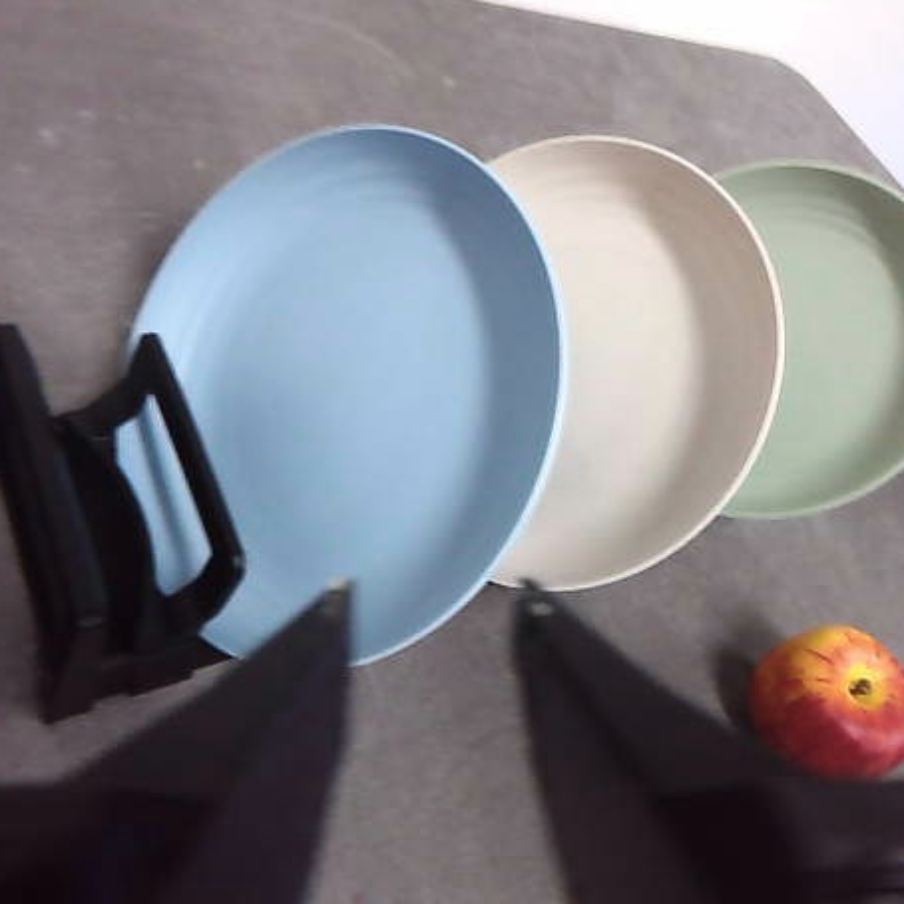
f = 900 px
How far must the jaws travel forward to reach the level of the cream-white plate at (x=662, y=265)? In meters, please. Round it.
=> 0.28 meters
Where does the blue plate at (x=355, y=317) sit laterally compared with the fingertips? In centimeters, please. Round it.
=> left: 3 centimeters
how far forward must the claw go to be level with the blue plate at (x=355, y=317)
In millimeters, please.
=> 235 millimeters
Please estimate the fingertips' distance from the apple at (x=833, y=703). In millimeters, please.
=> 348 millimeters
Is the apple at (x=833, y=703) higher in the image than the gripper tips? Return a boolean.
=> false
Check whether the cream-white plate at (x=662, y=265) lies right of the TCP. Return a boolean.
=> true
